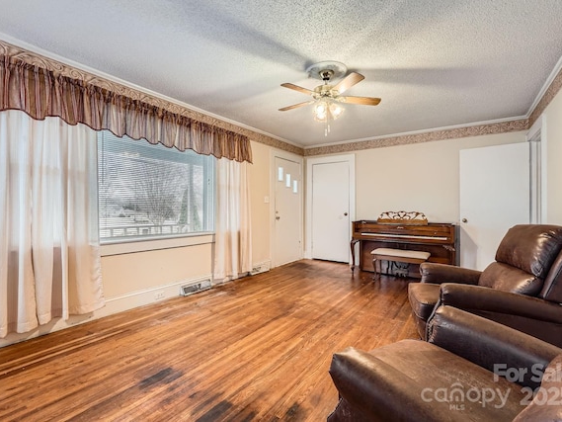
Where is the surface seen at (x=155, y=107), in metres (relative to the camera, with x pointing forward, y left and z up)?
(3.00, 1.36, 1.13)

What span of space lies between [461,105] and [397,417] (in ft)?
12.2

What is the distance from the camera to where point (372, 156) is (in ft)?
16.0

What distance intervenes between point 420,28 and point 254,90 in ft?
5.33

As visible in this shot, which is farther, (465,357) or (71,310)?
(71,310)

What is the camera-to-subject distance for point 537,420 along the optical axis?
1.82 feet

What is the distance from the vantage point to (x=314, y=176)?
5.52m

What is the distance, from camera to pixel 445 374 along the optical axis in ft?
3.57

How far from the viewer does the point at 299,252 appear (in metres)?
5.56

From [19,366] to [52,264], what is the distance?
75 cm

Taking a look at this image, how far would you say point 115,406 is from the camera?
4.88 feet

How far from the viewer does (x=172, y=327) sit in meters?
2.48

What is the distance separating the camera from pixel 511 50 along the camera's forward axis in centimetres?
222

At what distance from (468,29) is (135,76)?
282 cm

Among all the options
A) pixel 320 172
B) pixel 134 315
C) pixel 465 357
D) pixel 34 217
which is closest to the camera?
pixel 465 357

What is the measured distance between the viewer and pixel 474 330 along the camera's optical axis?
1196mm

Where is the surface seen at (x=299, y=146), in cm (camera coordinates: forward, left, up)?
(550, -37, 127)

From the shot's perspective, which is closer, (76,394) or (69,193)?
(76,394)

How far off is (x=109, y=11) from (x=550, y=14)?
287cm

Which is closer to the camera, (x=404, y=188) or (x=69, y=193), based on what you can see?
(x=69, y=193)

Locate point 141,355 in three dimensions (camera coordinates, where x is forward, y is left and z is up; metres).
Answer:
(2.01, 1.01, -1.05)

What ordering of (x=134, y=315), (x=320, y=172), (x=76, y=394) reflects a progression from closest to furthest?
(x=76, y=394) < (x=134, y=315) < (x=320, y=172)

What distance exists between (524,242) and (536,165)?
7.73 feet
